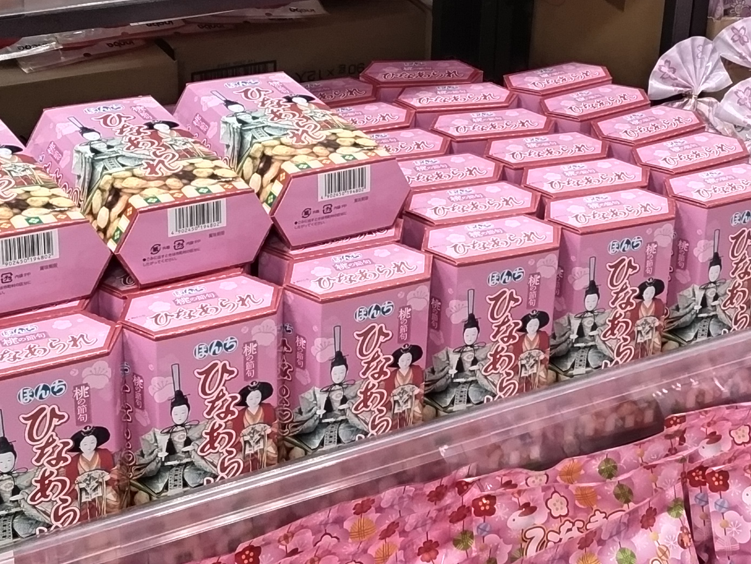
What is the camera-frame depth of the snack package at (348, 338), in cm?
91.0
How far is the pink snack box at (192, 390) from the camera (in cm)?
99.2
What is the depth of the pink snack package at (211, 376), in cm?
99.2
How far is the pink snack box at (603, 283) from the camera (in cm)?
100.3
